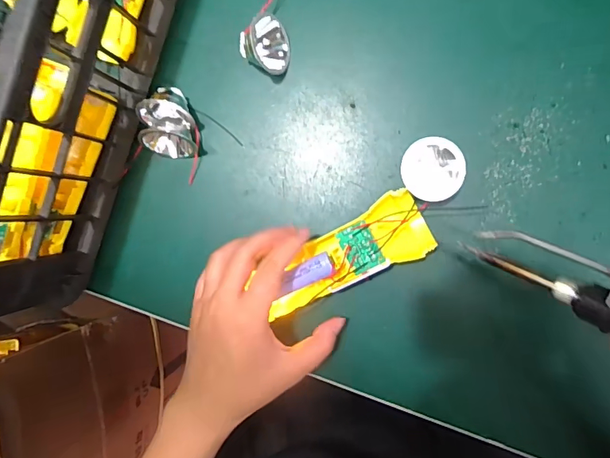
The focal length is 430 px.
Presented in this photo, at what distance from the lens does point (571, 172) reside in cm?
32.2

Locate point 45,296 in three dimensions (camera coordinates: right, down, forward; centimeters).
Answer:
(-20.5, 5.3, 34.7)

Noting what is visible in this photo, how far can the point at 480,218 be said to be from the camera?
334 millimetres

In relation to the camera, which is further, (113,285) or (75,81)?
(113,285)

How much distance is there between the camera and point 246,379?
29.8cm

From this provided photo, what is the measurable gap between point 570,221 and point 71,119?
372 mm

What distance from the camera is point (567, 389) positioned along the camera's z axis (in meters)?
0.32

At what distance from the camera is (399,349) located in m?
0.34

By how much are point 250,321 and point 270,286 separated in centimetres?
2.6

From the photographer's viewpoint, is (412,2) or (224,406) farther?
(412,2)

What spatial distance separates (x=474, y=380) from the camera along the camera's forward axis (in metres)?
0.34

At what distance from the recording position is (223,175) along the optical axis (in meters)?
0.37

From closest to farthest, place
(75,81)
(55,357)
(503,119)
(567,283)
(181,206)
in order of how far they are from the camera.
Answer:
(567,283), (75,81), (503,119), (181,206), (55,357)

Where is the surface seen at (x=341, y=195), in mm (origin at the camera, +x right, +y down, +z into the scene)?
(29, -28, 350)

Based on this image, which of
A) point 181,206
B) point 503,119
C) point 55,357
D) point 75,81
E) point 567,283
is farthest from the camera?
point 55,357

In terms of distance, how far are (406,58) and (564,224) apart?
177 mm

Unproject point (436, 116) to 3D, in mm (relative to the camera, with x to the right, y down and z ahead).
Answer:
(104, -89, 335)

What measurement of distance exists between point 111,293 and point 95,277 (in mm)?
19

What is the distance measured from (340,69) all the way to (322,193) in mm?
102

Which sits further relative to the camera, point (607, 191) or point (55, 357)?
point (55, 357)

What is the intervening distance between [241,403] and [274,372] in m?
0.03

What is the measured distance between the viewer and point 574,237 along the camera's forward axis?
0.32m

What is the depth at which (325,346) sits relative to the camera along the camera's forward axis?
1.059ft
